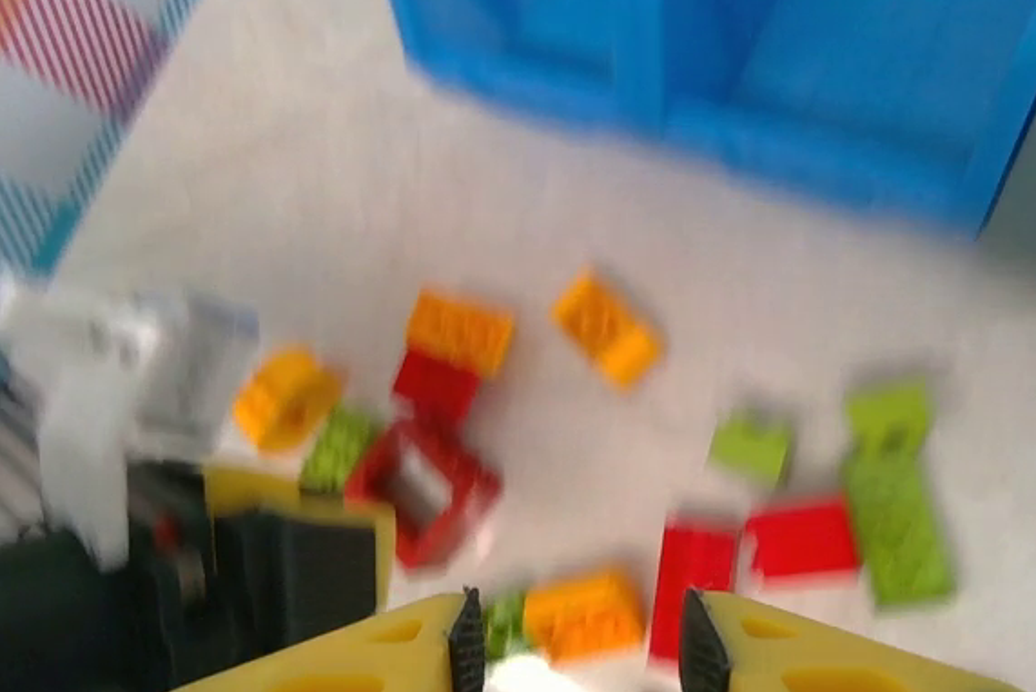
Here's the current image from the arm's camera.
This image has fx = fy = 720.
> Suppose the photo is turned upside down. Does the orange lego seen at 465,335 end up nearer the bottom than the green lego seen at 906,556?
yes
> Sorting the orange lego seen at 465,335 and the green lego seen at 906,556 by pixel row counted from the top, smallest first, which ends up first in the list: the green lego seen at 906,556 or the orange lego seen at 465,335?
the orange lego
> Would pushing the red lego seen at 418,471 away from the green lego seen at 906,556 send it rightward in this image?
no
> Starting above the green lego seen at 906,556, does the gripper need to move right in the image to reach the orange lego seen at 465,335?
no
